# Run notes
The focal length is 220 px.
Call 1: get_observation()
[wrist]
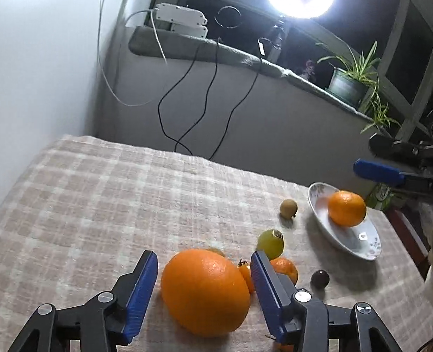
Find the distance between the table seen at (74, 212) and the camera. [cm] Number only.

19.5

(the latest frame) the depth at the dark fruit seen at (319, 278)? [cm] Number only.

22.0

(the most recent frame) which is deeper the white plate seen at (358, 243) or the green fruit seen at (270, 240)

white plate

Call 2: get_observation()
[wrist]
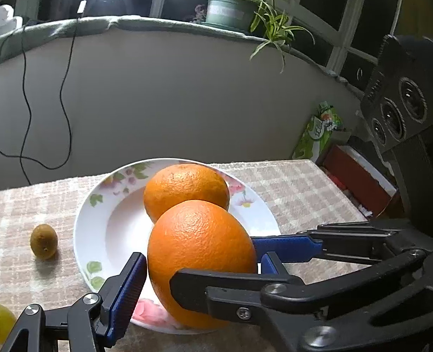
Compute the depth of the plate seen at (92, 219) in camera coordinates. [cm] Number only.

15.6

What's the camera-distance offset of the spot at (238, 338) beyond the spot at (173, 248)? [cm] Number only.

3.4

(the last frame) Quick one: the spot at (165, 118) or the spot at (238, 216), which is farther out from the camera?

spot at (165, 118)

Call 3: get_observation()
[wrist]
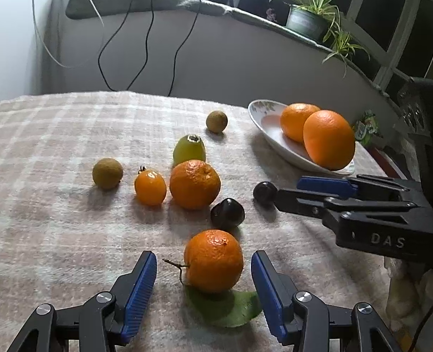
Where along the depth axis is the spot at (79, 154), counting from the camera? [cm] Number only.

18.1

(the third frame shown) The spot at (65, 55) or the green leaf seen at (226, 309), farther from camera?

spot at (65, 55)

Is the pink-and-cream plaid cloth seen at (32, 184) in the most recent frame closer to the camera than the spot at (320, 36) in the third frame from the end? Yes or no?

Yes

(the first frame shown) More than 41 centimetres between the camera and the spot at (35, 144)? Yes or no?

No

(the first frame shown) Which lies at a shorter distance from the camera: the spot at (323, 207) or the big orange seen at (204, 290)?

big orange seen at (204, 290)

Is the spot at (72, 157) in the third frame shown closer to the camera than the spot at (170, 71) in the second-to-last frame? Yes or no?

Yes

